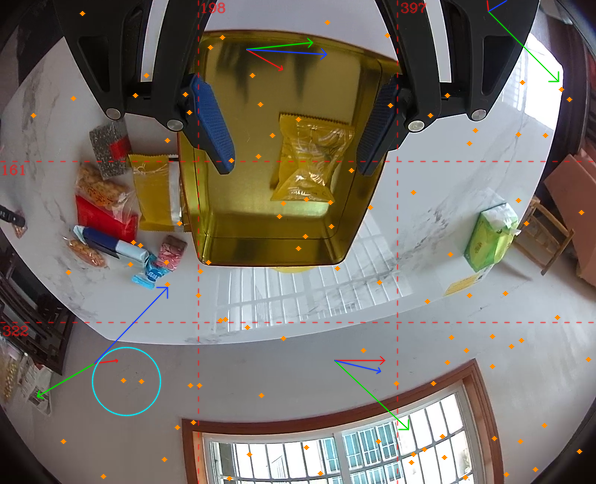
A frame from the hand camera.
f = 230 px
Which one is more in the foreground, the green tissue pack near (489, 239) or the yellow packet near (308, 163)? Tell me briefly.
Going with the yellow packet.
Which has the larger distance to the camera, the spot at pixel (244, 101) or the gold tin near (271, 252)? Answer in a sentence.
I'd go with the gold tin near (271, 252).
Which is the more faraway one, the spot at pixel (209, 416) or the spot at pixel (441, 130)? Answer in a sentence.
It would be the spot at pixel (209, 416).
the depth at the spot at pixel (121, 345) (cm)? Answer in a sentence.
Its depth is about 110.3 cm.
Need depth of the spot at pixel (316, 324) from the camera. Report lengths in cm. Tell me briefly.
Depth: 51.8 cm.
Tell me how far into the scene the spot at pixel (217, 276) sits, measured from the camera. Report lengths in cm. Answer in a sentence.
I'd say 35.0 cm.
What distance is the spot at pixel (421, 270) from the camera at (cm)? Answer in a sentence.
It's about 43.2 cm away.
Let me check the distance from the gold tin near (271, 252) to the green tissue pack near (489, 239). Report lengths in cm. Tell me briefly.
Best guess: 40.7 cm.
